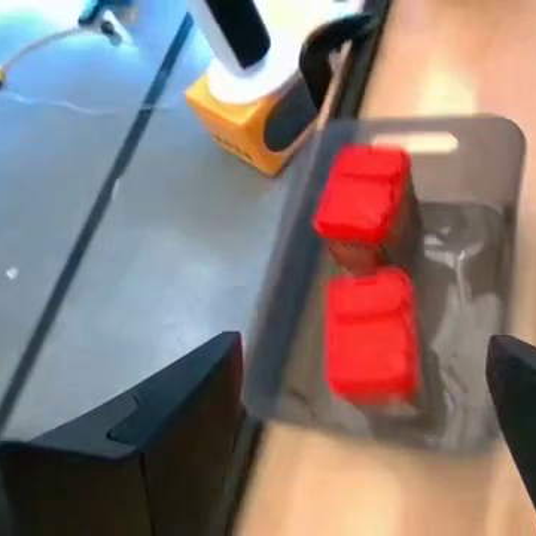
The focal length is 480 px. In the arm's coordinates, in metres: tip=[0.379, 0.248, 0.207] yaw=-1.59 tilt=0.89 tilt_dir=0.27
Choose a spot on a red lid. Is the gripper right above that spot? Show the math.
Red lid: at (369, 305)
Spot straight below the gripper: (448, 464)
Error right in the picture ≈ -0.022 m
Error up in the picture ≈ 0.069 m
Picture right, in the arm's axes = (cos(yaw), sin(yaw)) = (cos(-1.59), sin(-1.59)) = (-0.019, -1.000)
Picture up, in the arm's axes = (-sin(yaw), cos(yaw)) = (1.000, -0.019)
Move = error right * picture right + error up * picture up = -0.022 * (-0.019, -1.000) + 0.069 * (1.000, -0.019) = (0.069, 0.021) m
New position = tip + move = (0.379, 0.248) + (0.069, 0.021) = (0.448, 0.269) m
Distance to move = sqrt(0.069^2 + 0.021^2) = 0.072 m
Lined up (within 0.02 m)? 0.072 >= 0.02, so no
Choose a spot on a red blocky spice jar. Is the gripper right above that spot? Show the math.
Red blocky spice jar: at (367, 222)
Spot straight below the gripper: (448, 464)
Error right in the picture ≈ -0.021 m
Error up in the picture ≈ 0.119 m
Picture right, in the arm's axes = (cos(yaw), sin(yaw)) = (cos(-1.59), sin(-1.59)) = (-0.019, -1.000)
Picture up, in the arm's axes = (-sin(yaw), cos(yaw)) = (1.000, -0.019)
Move = error right * picture right + error up * picture up = -0.021 * (-0.019, -1.000) + 0.119 * (1.000, -0.019) = (0.119, 0.019) m
New position = tip + move = (0.379, 0.248) + (0.119, 0.019) = (0.498, 0.267) m
Distance to move = sqrt(0.119^2 + 0.019^2) = 0.121 m
Lined up (within 0.02 m)? 0.121 >= 0.02, so no
